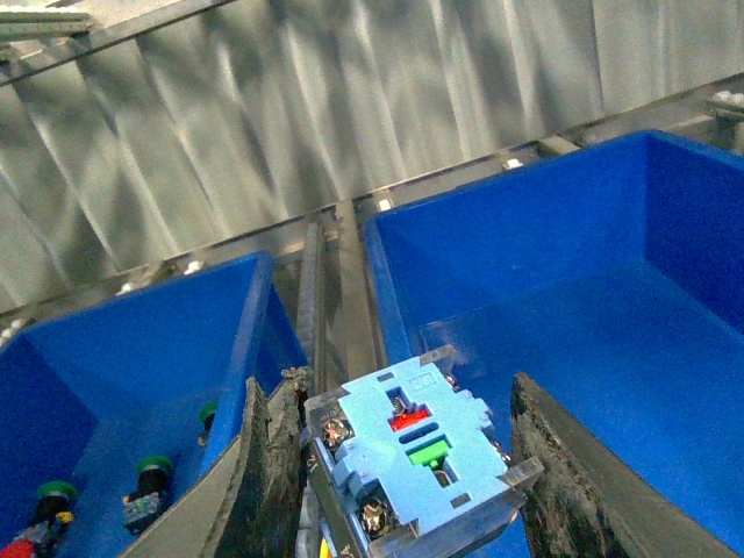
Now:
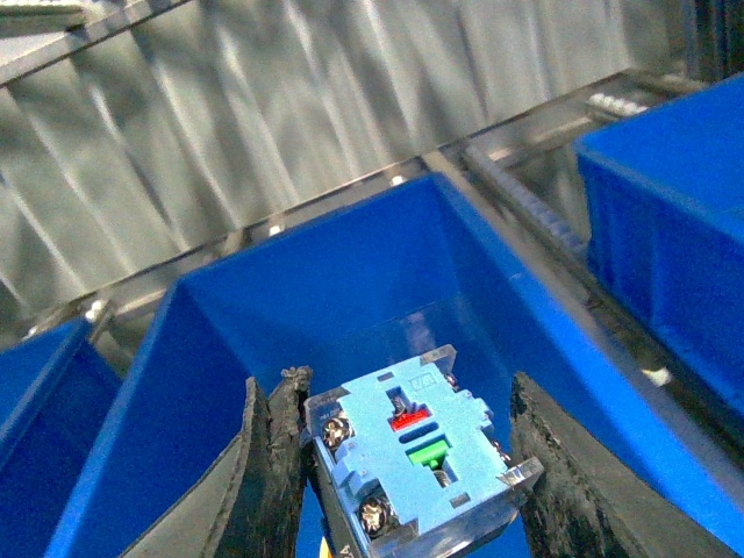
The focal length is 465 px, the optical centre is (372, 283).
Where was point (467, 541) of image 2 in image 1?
on the gripper
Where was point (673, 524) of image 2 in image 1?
on the gripper
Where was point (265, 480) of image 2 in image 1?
on the gripper
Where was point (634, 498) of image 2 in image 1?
on the gripper
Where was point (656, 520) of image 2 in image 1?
on the gripper
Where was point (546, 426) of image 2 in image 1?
on the gripper
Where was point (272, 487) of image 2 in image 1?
on the gripper
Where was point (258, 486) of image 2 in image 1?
on the gripper
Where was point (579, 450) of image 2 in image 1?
on the gripper
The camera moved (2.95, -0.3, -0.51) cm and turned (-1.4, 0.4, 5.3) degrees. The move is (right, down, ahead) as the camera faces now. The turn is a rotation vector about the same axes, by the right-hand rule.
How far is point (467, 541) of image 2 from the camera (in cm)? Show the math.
Match in image 1: it moves with the camera, so can't triangulate
Depth by eye ≈ 8.5 cm
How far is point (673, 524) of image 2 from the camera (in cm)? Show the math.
Match in image 1: it moves with the camera, so can't triangulate
Depth by eye ≈ 6.0 cm
